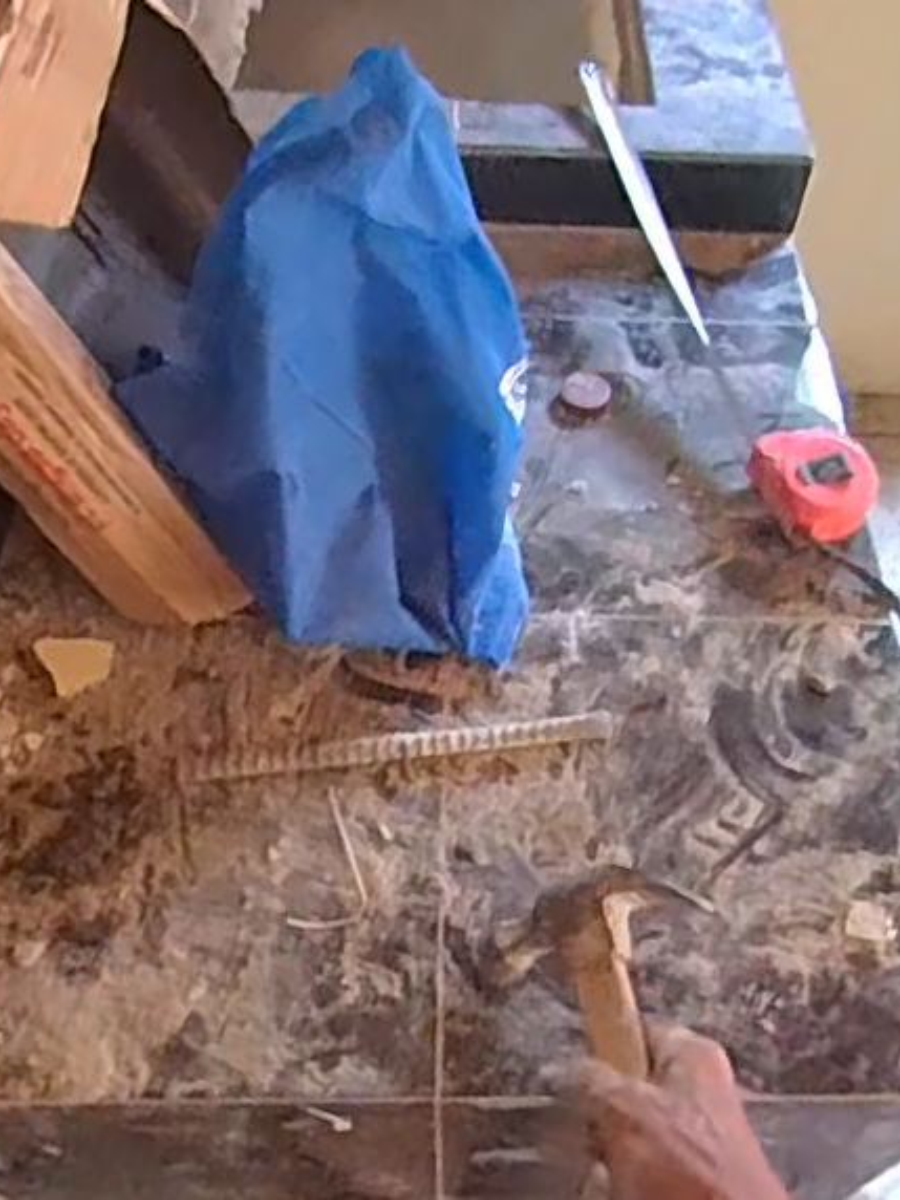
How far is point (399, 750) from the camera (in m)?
0.686
